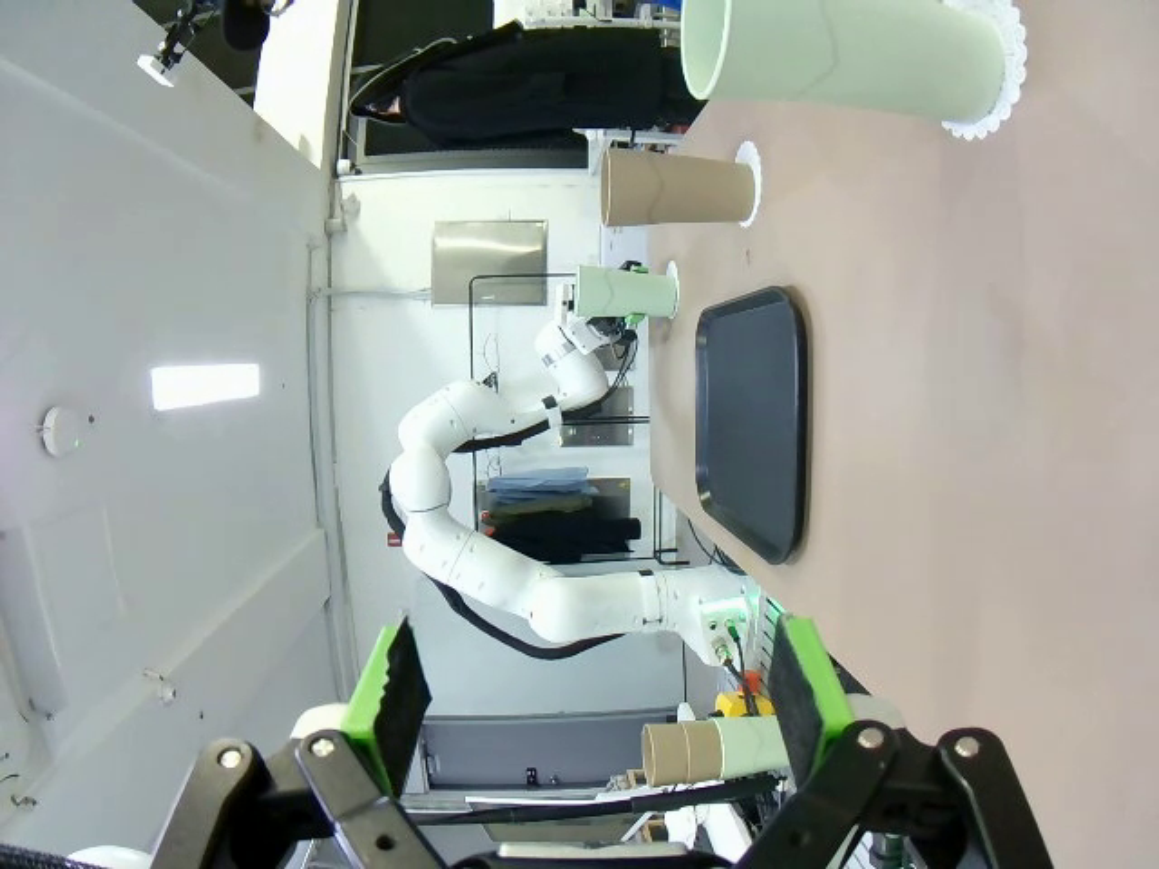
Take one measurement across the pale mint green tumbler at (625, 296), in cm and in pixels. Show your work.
Physical span: about 7.4 cm
Opposite edges: (625, 270), (625, 315)
Span in pixels = 315 - 270 = 45 px
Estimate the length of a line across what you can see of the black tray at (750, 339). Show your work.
Physical span: about 26.3 cm
Opposite edges: (751, 294), (751, 547)
Span in pixels = 547 - 294 = 253 px
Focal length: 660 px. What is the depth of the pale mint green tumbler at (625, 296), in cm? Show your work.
Distance = focal length * physical span / span in pixels = 660 * 7.4 / 45 = 108.5 cm
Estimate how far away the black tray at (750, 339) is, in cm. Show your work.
Distance = focal length * physical span / span in pixels = 660 * 26.3 / 253 = 68.6 cm
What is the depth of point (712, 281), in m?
0.824
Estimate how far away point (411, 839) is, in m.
0.078
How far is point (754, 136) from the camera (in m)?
0.632
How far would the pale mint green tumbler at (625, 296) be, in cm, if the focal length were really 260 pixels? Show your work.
Distance = focal length * physical span / span in pixels = 260 * 7.4 / 45 = 42.8 cm
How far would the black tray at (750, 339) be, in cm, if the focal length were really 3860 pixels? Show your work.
Distance = focal length * physical span / span in pixels = 3860 * 26.3 / 253 = 401.3 cm
